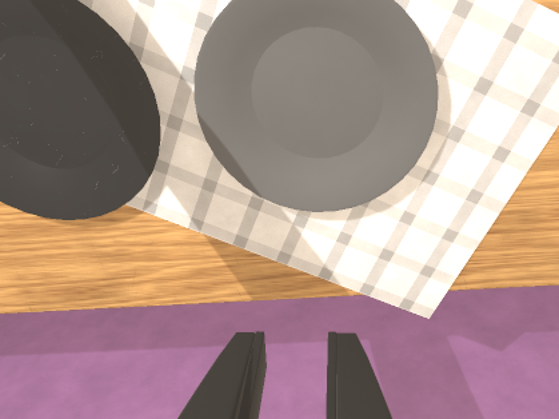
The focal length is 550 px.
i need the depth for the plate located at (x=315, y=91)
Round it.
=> ~16 inches
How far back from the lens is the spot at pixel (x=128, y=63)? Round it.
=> ~16 inches
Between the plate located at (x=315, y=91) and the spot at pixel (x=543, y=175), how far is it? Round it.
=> ~8 inches
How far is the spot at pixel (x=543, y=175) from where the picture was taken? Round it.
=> ~17 inches
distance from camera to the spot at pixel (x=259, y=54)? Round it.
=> ~16 inches
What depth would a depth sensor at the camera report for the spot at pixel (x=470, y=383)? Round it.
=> ~31 inches
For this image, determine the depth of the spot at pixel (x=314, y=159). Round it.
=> ~17 inches
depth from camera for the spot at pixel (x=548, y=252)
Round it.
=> ~18 inches
